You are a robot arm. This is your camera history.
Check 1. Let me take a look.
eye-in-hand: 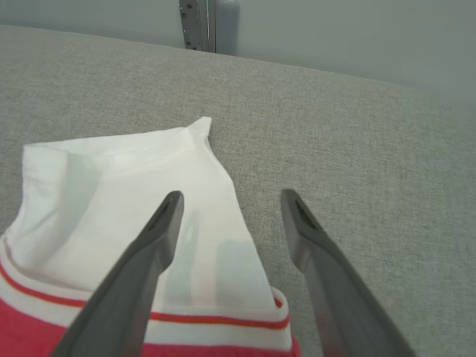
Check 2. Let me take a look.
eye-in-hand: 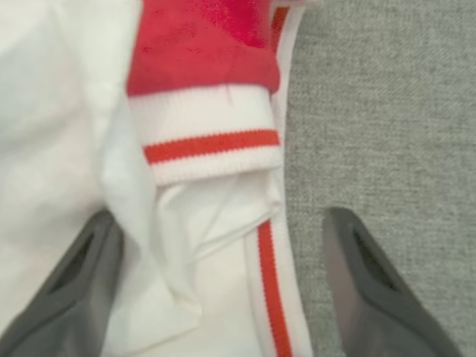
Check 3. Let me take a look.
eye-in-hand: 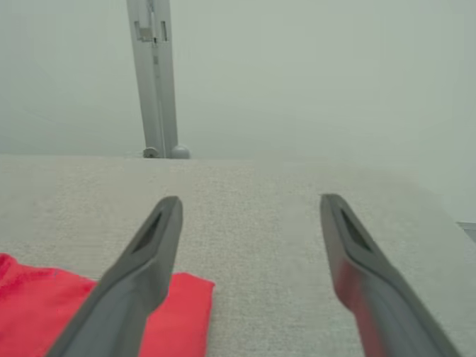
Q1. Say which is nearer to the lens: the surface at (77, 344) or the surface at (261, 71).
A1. surface at (77, 344)

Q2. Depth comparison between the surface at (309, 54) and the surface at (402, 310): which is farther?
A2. surface at (309, 54)

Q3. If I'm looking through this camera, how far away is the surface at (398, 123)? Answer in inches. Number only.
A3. 29.0

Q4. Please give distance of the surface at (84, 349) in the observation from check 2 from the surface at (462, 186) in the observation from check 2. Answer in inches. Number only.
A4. 3.9

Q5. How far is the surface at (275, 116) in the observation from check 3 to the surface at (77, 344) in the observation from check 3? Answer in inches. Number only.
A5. 28.0

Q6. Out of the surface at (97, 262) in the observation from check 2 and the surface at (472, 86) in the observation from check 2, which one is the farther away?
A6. surface at (472, 86) in the observation from check 2

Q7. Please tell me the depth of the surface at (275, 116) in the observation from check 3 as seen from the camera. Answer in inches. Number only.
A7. 29.4

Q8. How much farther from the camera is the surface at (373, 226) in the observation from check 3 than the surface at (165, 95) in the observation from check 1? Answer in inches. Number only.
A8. 7.6

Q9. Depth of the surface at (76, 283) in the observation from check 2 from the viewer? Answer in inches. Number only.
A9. 3.2

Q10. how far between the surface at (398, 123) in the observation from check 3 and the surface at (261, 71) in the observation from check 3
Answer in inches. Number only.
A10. 12.2

